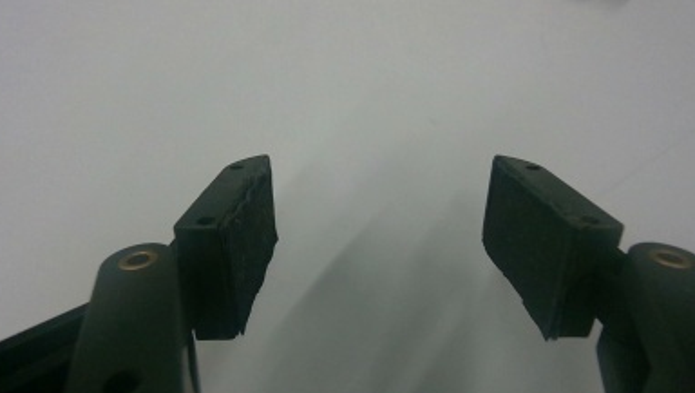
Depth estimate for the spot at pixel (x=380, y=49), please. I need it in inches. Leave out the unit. 6.8
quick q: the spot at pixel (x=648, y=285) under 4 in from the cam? yep
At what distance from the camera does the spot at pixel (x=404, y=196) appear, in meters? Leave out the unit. 0.132
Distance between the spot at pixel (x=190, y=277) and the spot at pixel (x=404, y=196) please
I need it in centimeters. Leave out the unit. 7.7
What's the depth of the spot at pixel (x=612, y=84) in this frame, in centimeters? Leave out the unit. 14.7
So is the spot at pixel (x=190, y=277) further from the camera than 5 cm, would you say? yep
